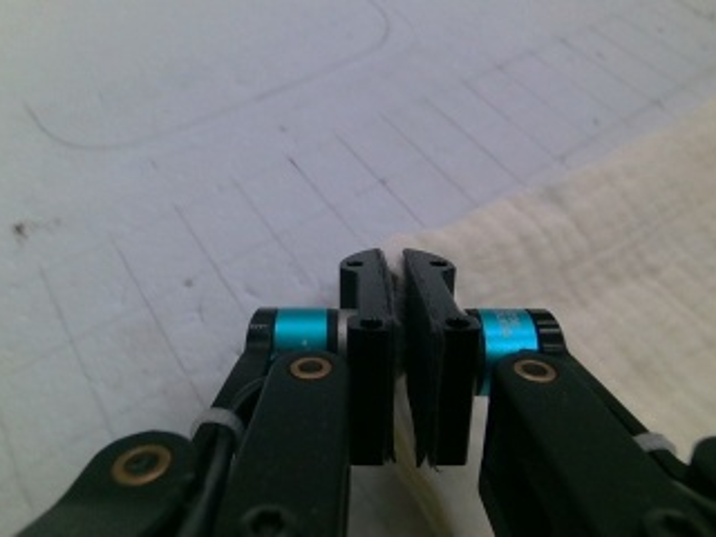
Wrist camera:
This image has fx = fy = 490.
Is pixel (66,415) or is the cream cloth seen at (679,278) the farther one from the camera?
The cream cloth seen at (679,278)
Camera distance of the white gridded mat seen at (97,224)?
5.4 inches
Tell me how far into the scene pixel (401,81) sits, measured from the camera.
7.3 inches
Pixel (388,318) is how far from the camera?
3.2 inches
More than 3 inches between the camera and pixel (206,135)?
Yes
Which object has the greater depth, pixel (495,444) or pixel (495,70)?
Pixel (495,70)
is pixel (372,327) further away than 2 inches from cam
Yes
